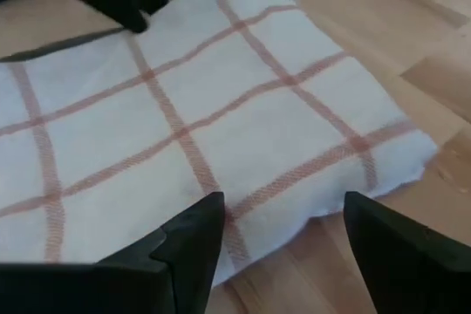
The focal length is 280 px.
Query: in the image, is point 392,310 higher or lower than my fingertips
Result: Lower
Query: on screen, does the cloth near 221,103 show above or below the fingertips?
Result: Above
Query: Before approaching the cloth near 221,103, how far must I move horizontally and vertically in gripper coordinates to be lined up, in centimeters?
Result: 3.4 to the left, 2.9 up
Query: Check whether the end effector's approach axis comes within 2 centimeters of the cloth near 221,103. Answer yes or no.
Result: No
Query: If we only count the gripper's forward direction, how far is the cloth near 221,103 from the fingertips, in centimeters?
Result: 6.3
